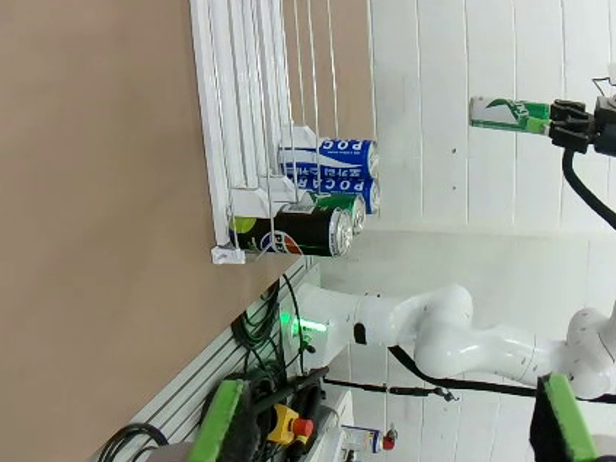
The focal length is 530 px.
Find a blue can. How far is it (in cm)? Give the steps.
Pixel: (344, 158)
Endpoints: (280, 158), (377, 158)
Span in pixels = 377 - 280 = 97 px
Physical span ~ 13.5 cm
Distance from the camera = focal length * physical span / span in pixels = 530 * 13.5 / 97 = 73.8 cm
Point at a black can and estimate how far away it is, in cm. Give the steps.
Pixel: (309, 231)
Endpoints: (232, 230), (351, 230)
Span in pixels = 351 - 232 = 119 px
Physical span ~ 13.5 cm
Distance from the camera = focal length * physical span / span in pixels = 530 * 13.5 / 119 = 60.1 cm
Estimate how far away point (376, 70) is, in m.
2.084
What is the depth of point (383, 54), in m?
2.050
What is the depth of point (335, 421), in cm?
128.7
